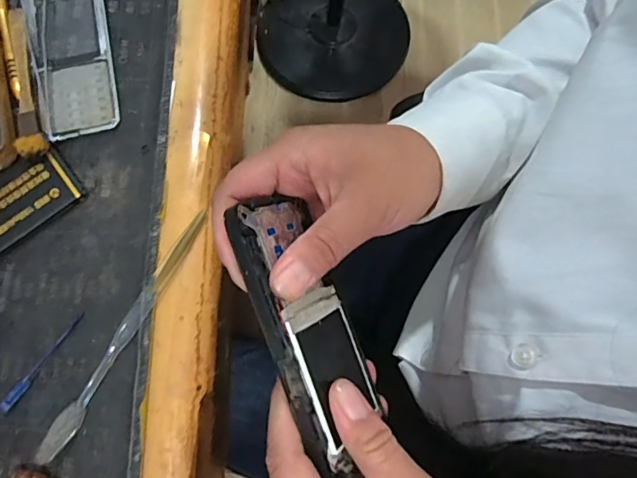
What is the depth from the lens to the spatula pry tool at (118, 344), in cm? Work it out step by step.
Opposite edges: (206, 217), (40, 466)
Actual size across the view: about 17.9 cm
Size in the image = sqrt((206 - 40)^2 + (466 - 217)^2) = 299 px
Focal length: about 480 px
Distance = focal length * actual size / size in the image = 480 * 17.9 / 299 = 28.7 cm
